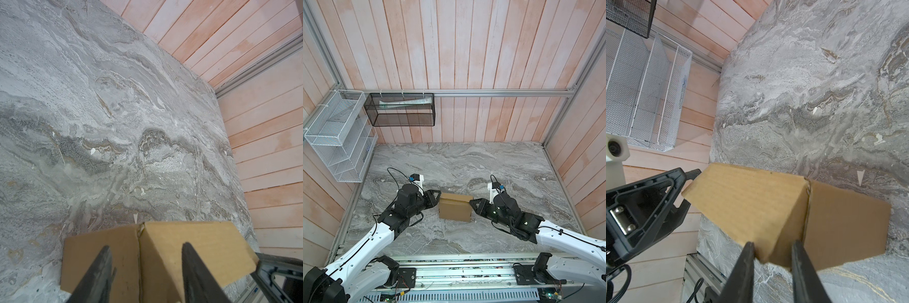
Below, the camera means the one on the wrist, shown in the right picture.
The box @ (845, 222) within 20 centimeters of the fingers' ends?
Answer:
yes
